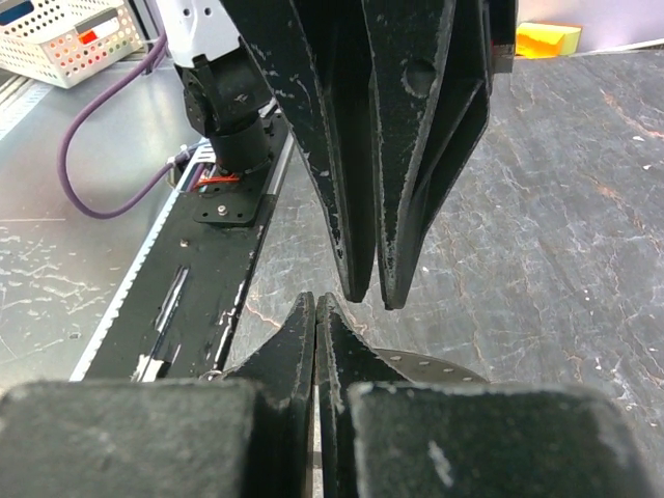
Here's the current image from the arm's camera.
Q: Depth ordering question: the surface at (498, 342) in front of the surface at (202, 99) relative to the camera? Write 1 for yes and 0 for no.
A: 1
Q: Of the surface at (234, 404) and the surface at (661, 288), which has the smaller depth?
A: the surface at (234, 404)
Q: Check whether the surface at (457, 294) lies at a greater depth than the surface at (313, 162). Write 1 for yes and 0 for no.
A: 1
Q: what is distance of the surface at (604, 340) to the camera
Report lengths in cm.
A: 34.2 cm
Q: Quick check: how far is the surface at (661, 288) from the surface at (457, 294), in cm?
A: 16.0 cm
